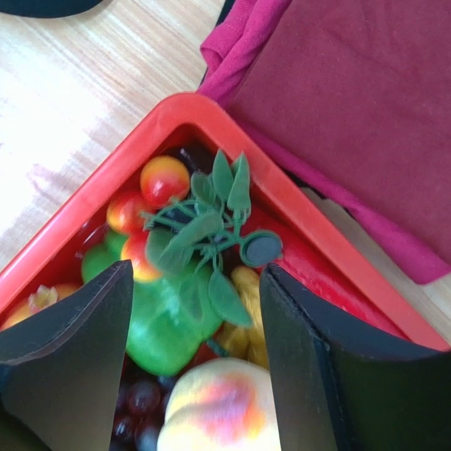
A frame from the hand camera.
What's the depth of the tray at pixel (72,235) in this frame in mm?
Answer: 197
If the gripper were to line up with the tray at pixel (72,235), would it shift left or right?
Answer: left
